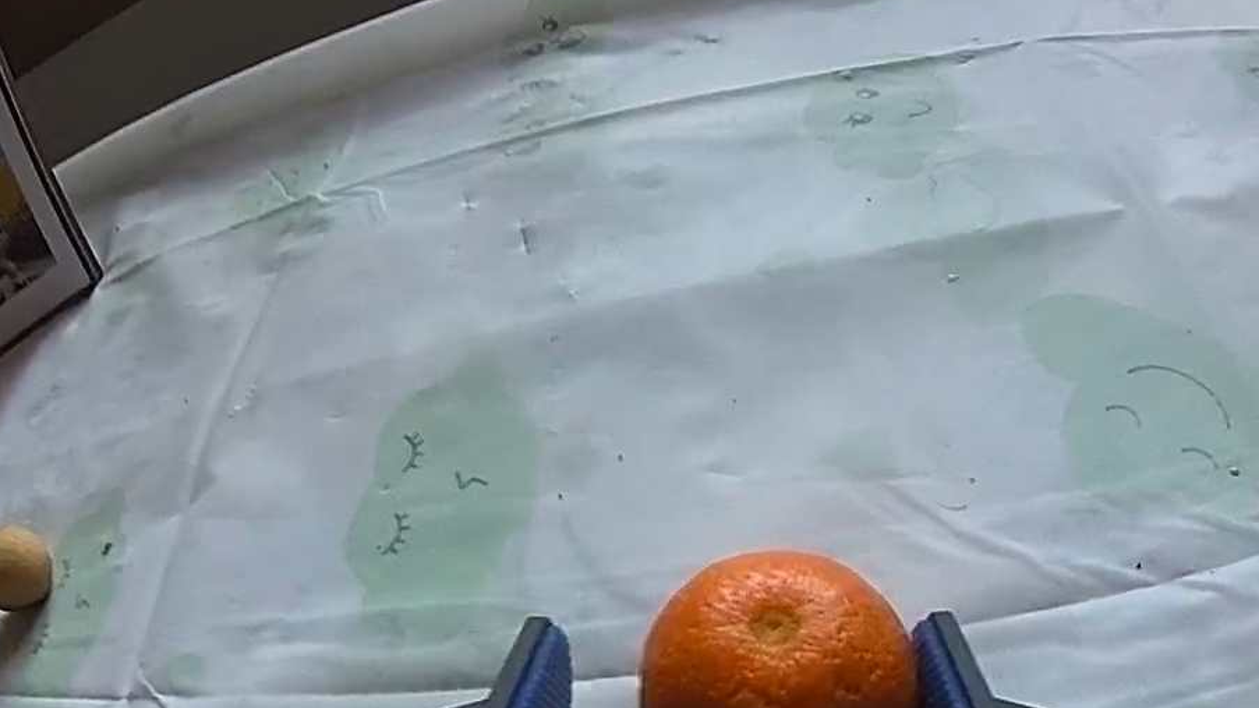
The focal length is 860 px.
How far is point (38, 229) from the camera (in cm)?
26.8
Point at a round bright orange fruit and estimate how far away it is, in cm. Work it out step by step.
Pixel: (774, 669)
Opposite edges: (640, 688), (915, 688)
Size in pixels = 915 - 640 = 275 px
Physical size ~ 3.6 cm
Depth = focal length * physical size / size in pixels = 860 * 3.6 / 275 = 11.3 cm
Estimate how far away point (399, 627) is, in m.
0.154
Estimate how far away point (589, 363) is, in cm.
19.1
